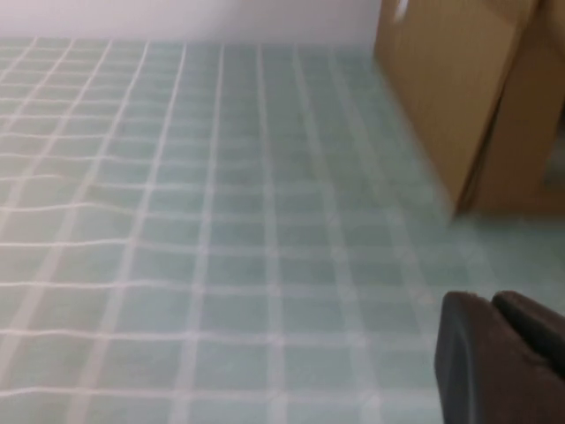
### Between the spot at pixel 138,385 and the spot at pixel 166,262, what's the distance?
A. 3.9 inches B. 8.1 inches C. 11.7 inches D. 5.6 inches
A.

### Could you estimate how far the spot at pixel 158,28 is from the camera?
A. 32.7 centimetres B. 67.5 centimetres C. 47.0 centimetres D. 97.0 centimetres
B.

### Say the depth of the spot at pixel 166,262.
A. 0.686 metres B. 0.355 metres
B.

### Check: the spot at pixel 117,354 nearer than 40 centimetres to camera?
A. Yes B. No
A.

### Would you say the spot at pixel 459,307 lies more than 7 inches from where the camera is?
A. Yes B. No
B.

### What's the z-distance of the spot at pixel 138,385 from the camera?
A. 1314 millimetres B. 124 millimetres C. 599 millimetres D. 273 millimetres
D.

